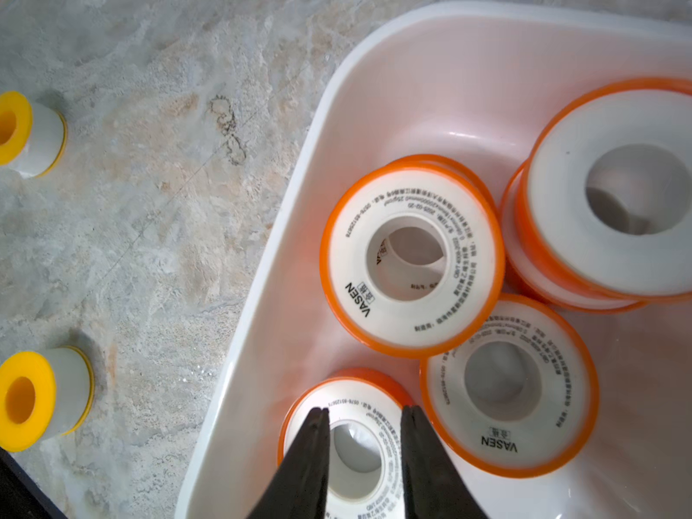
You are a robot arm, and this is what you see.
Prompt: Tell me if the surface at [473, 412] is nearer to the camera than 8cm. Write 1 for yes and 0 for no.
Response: 0

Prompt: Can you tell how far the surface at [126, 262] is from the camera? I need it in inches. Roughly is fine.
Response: 9in.

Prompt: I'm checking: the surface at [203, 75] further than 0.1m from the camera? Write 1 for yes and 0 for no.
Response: 1

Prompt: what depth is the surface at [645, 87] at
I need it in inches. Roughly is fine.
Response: 4in.

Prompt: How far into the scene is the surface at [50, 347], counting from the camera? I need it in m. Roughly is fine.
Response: 0.23m.

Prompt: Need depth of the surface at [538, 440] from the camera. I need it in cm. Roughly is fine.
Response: 11cm.

